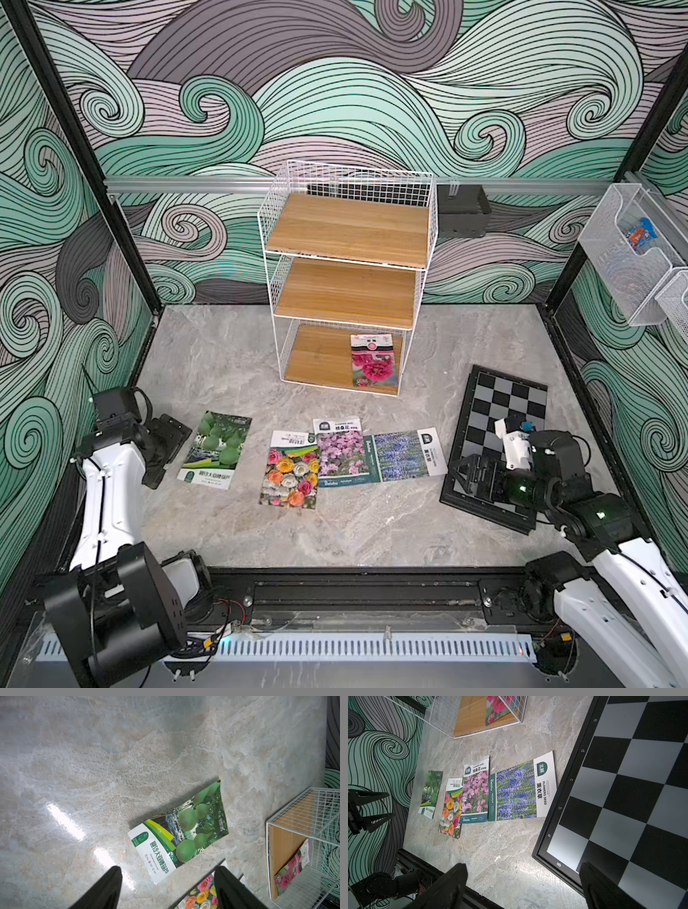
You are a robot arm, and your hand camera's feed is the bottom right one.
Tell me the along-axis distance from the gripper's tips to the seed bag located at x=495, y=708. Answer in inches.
around 12.7 inches

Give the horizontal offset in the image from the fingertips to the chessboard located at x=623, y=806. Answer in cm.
right by 11.3 centimeters

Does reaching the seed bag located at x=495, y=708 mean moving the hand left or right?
left

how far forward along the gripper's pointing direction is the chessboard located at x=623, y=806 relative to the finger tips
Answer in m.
around 0.054 meters

